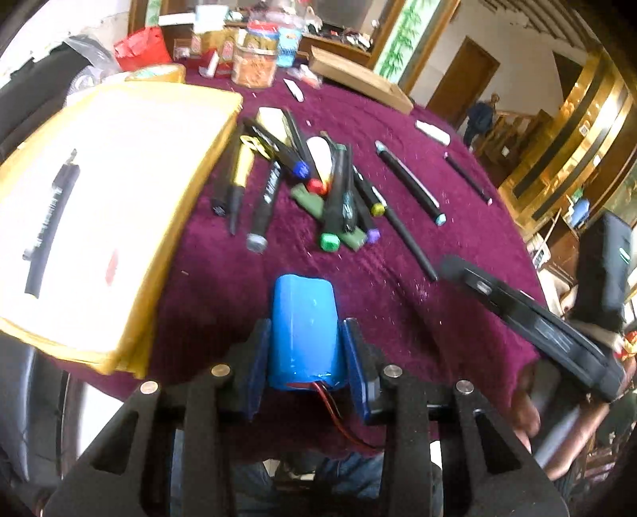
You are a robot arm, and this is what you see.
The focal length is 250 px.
What depth does the camera see the purple-clothed table at (457, 350) at in cm?
Answer: 18.6 centimetres
quick q: the blue battery pack at (304, 318) farther from cam than pixel (242, 292)? (yes/no)
Answer: no
Which is further off, pixel (485, 426) or pixel (259, 342)?
Answer: pixel (259, 342)
From the camera, how far is pixel (252, 185) in cm?
Answer: 21.8 centimetres
Roughly how far is the purple-clothed table at (457, 350) from the blue battery pack at (304, 318) in the actual scene in cm?
Answer: 16.9 centimetres
Pixel (242, 248) closer than 10 centimetres to the lens? (yes/no)
Answer: no
Taking depth into account, what's the distance between pixel (485, 426) and pixel (242, 248) in cm?
Answer: 17.7 centimetres
Compute the depth of pixel (249, 174) in camera coordinates. I need it in cm.
Answer: 22.5 centimetres
